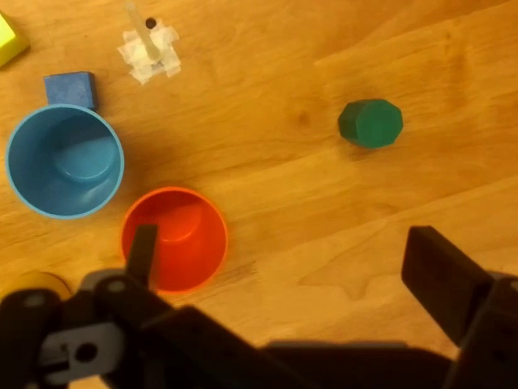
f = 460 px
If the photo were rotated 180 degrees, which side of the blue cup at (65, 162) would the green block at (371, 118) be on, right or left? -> left
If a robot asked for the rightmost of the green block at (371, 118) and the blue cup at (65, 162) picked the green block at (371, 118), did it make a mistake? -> no
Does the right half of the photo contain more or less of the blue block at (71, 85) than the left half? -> less
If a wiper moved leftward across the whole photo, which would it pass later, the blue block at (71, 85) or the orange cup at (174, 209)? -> the blue block
